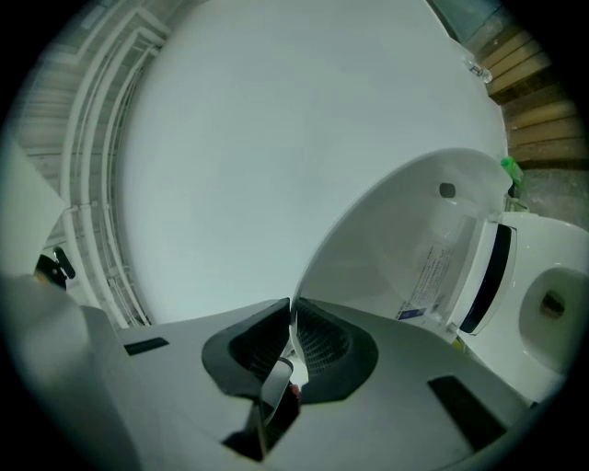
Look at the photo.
Operator: If you stretched a string from the point at column 242, row 269 straight to the point at column 238, row 283, how long would it be? (Unit: millimeters) Format: JSON
Robot: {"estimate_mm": 76}
Operator: Camera-to-point at column 282, row 274 range? (Unit: millimeters) Format: JSON
Robot: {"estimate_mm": 487}
Operator: is the point at column 275, row 127 behind the point at column 238, row 283 depth-wise
Format: JSON
Robot: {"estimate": false}
